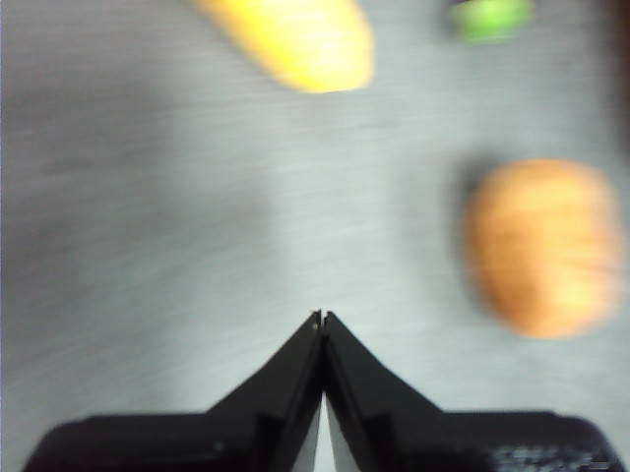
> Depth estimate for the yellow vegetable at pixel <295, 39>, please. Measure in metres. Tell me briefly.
The yellow vegetable at pixel <295, 39> appears at a camera distance of 0.192 m.
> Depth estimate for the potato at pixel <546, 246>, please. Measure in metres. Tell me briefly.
The potato at pixel <546, 246> appears at a camera distance of 0.211 m.
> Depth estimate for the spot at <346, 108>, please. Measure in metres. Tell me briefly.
The spot at <346, 108> appears at a camera distance of 0.232 m.
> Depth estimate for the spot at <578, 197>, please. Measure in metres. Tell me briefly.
The spot at <578, 197> appears at a camera distance of 0.219 m.
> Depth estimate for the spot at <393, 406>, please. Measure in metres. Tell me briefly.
The spot at <393, 406> appears at a camera distance of 0.080 m.
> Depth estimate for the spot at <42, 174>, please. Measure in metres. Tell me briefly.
The spot at <42, 174> appears at a camera distance of 0.176 m.
